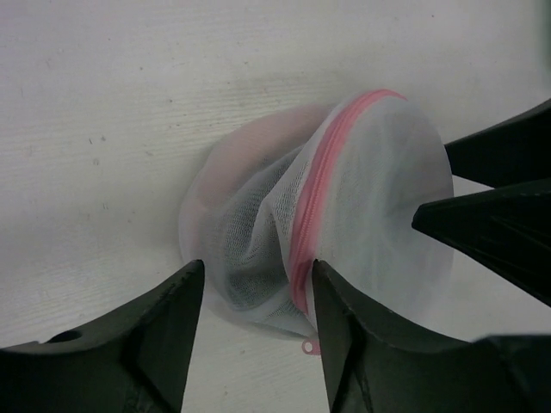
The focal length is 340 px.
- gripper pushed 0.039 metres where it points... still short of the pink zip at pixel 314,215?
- no
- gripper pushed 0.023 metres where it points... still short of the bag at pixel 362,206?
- yes
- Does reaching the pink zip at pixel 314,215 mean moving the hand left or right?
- right
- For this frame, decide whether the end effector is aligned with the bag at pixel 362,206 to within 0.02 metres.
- no
